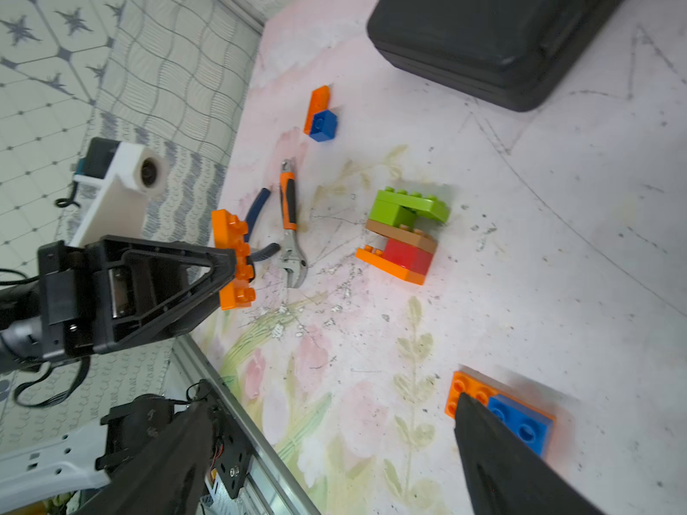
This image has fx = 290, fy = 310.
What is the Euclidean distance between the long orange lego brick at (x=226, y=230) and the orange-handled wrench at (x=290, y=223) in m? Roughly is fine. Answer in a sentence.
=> I get 0.23 m.
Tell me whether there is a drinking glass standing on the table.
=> No, there is no drinking glass on the table.
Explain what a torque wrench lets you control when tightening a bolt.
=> It lets you control how much turning force is applied to the bolt.
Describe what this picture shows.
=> A robot gripper holds an orange toy brick over a worn floral tabletop with other colorful bricks, hand tools and a black case on it.
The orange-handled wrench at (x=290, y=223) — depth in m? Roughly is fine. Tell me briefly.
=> Looks like 0.42 m.
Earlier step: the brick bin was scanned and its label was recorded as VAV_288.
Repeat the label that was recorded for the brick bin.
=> The recorded label was VAV_288.
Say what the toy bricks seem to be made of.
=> They seem to be made of plastic.
